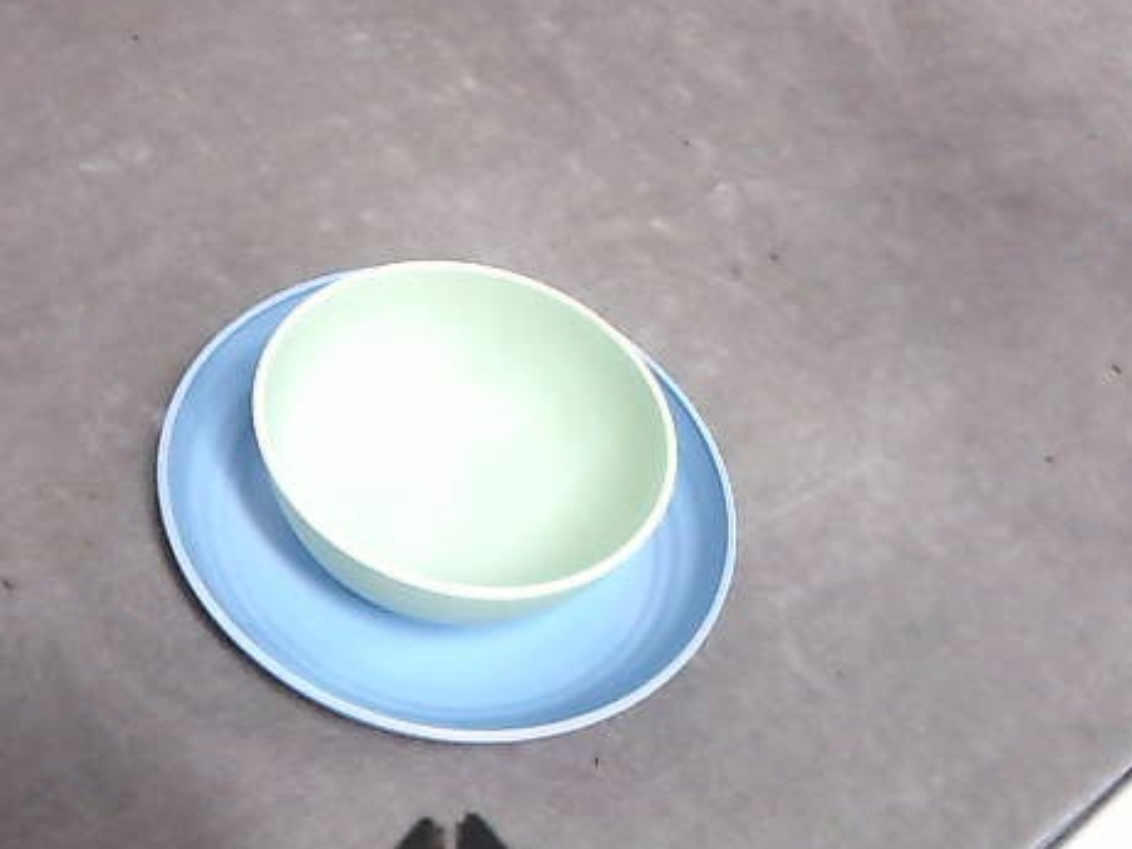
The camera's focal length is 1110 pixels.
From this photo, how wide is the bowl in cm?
13.6

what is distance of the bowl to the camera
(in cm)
42.4

